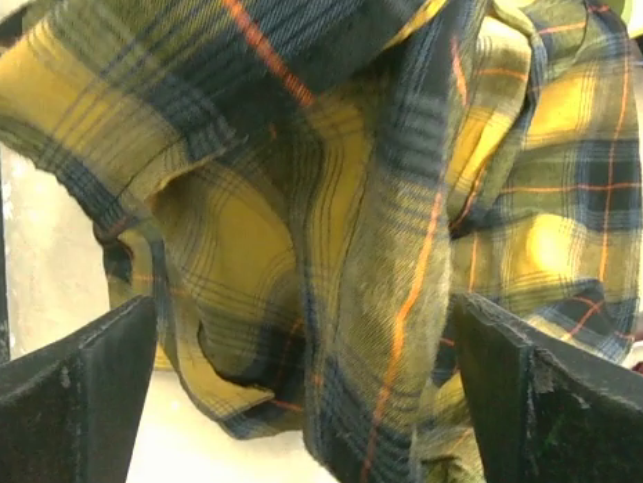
Camera-to-pixel <85, 410> range?
=> 10.0 centimetres.
Estimate the distance between the camera and pixel <628, 378>.
=> 8.7 centimetres.
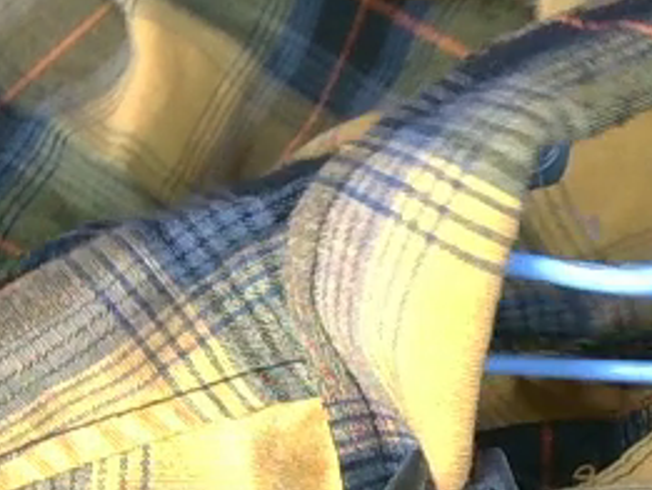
Camera-to-pixel <365, 73> range?
=> 31.7 centimetres.
Estimate the distance between the camera and pixel <298, 116>.
=> 33.1 centimetres.
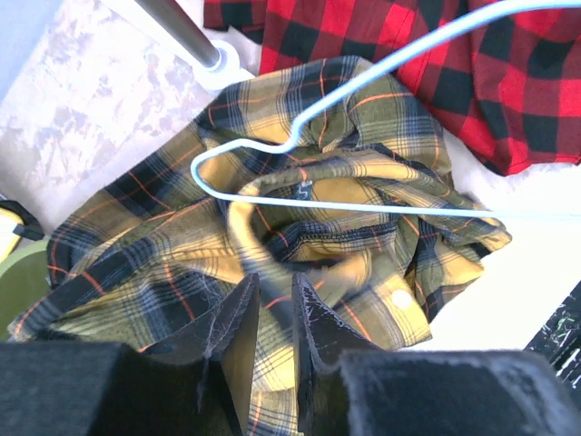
Camera-to-pixel <75, 105> range?
=> 45.3 centimetres.
Estimate the distance between the camera and pixel <563, 111>.
=> 35.5 centimetres.
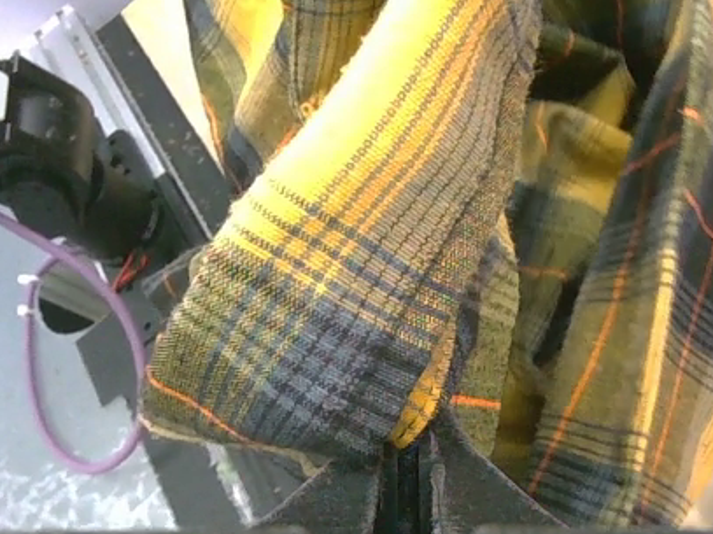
Camera-to-pixel <330, 151> range?
=> 9.4 centimetres.
Estimate the distance between the camera and pixel <20, 244>.
=> 61.6 centimetres.
